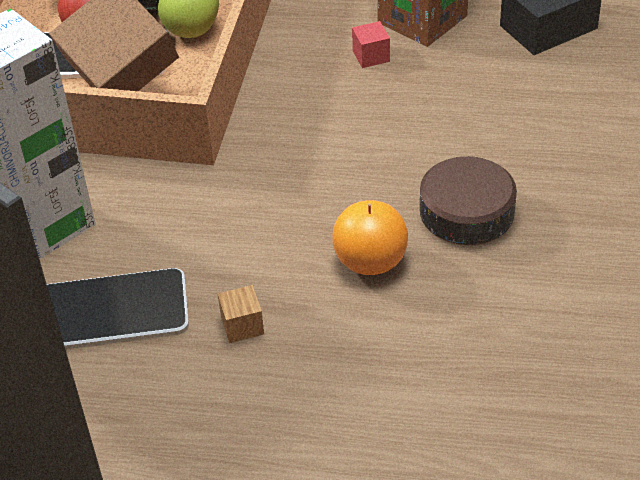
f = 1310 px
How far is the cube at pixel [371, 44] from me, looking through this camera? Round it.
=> 131 cm
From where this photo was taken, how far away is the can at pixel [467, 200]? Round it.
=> 114 cm
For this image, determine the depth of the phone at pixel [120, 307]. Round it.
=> 111 cm
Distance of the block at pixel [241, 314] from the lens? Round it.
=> 107 cm
